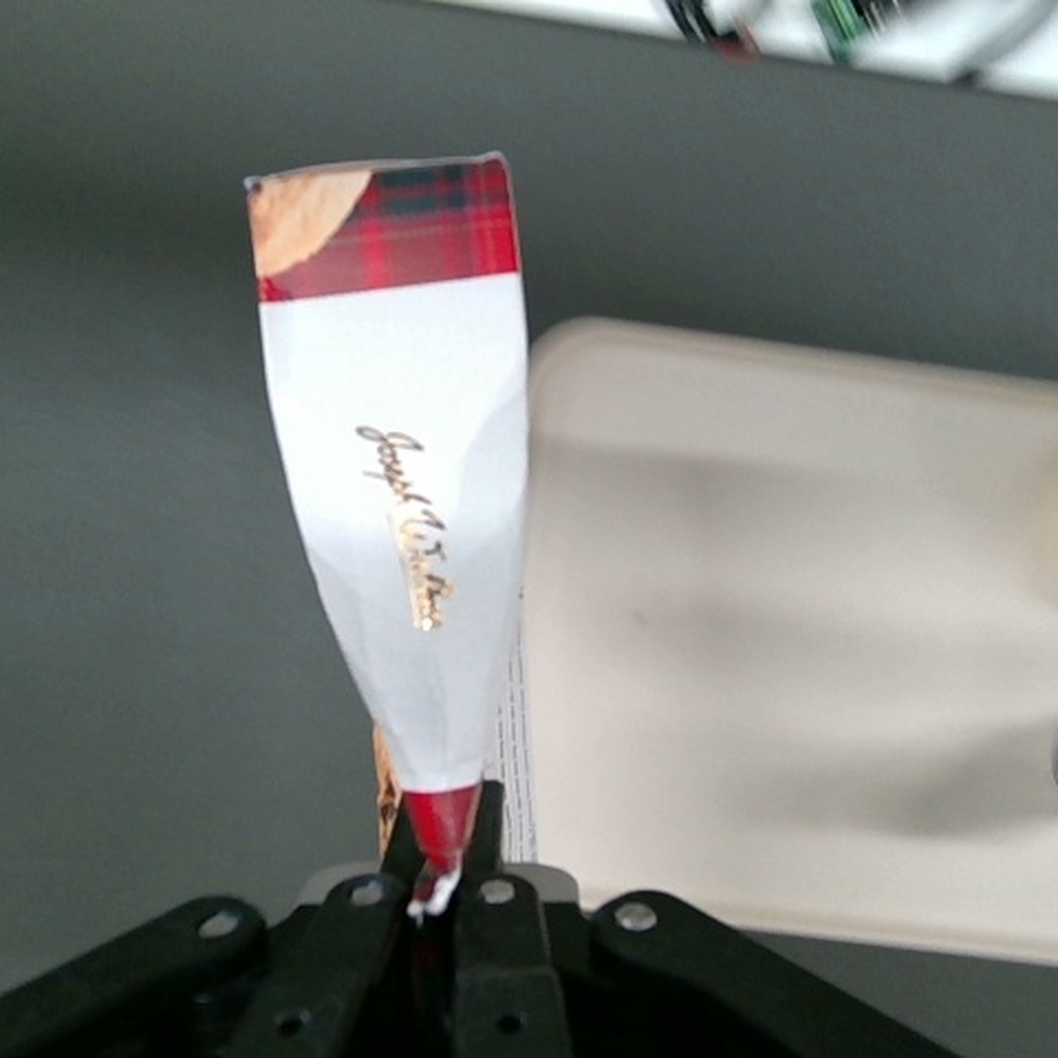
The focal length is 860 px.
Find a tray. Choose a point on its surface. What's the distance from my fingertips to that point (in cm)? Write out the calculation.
Where the fingertips would meet: pixel (445, 814), depth ≈ 16.3 cm
Tray: pixel (818, 633), depth ≈ 39.5 cm
Forward = object depth - fingertip depth = 39.5 - 16.3 = 23.2 cm
Right of the fingertips ≈ 15.6 cm
Down from the fingertips ≈ -0.9 cm
Straight-line distance = √(forward² + right² + down²) = √(23.2² + 15.6² + (-0.9)²) = 28.0 cm
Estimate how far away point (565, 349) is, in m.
0.386
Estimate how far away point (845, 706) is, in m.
0.398
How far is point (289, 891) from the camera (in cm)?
39.6
